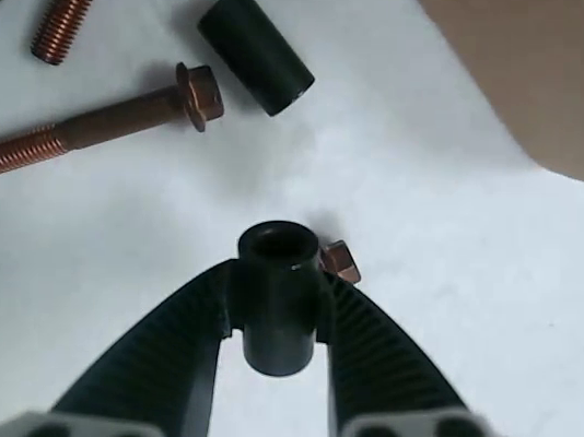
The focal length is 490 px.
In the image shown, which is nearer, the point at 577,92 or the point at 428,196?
the point at 577,92

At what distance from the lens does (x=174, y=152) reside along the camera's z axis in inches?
5.94

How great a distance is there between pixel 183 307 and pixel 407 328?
0.093 meters

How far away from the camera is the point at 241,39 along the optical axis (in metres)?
0.133

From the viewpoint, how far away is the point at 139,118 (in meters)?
0.138

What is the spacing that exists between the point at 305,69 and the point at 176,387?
0.091 m

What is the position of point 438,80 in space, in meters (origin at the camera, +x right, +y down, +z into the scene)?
(0.046, -0.044, 0.156)

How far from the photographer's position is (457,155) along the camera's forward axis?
0.163m

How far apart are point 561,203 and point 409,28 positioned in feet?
0.266

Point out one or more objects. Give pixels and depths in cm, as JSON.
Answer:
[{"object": "black sleeve", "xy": [278, 295], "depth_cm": 11.2}, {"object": "loose sleeve", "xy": [255, 50], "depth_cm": 13.4}]

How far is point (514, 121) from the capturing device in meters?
0.158

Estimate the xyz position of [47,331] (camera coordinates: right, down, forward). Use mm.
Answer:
(-78, 36, 159)

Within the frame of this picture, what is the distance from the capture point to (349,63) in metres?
0.152

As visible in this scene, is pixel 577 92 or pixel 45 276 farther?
pixel 45 276

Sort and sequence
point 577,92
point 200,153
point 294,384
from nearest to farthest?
point 577,92 < point 200,153 < point 294,384

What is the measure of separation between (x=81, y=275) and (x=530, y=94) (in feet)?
0.480

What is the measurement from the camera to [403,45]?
152 mm

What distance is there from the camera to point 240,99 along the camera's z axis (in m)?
0.150
